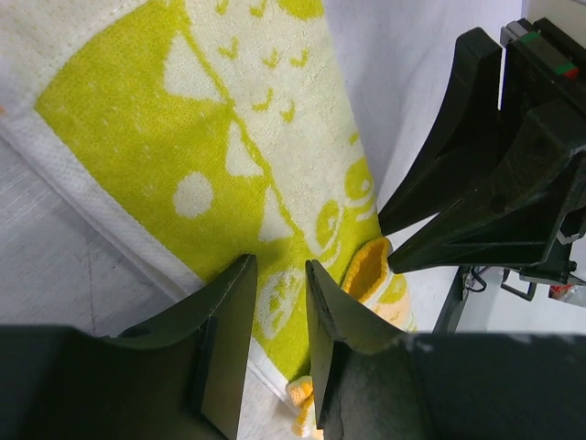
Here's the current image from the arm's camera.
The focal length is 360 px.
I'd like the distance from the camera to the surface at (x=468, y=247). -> 19.8 centimetres
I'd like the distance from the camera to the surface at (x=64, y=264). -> 9.5 centimetres
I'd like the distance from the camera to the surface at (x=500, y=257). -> 20.0 centimetres
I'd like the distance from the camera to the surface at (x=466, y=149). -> 18.9 centimetres
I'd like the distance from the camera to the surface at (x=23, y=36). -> 7.7 centimetres
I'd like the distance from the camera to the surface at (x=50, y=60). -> 8.1 centimetres
